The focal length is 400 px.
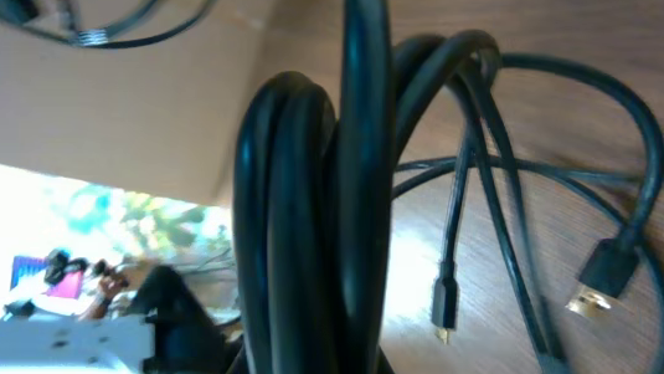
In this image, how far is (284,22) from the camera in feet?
2.382

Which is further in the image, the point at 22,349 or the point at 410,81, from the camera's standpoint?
the point at 22,349

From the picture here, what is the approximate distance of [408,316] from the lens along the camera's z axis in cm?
32.8

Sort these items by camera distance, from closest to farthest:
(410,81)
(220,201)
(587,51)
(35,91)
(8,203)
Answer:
(410,81)
(587,51)
(35,91)
(220,201)
(8,203)

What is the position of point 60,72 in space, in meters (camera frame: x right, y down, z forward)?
(-0.484, -0.203, 0.687)

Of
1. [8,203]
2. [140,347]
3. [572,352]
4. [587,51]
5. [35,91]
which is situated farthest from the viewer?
[8,203]

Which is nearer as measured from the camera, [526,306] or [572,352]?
[572,352]

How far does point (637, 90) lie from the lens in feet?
0.722

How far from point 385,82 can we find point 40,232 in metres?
2.667

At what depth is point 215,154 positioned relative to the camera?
0.869 metres

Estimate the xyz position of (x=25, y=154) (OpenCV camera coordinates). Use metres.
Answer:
(-0.561, -0.059, 0.704)

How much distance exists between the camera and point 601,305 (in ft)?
0.707

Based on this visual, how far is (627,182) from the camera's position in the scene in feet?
0.709

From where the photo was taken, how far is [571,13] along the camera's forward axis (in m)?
0.260

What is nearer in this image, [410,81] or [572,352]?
[410,81]

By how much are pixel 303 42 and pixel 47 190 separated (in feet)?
6.982

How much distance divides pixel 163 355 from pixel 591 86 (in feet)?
1.178

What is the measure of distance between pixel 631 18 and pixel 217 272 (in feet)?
8.417

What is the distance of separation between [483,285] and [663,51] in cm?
16.5

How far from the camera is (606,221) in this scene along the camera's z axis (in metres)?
0.221

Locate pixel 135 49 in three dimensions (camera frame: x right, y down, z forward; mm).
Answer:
(-366, -257, 728)

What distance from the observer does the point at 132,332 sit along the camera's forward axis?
32.4 centimetres

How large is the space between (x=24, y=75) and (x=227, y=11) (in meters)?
0.378
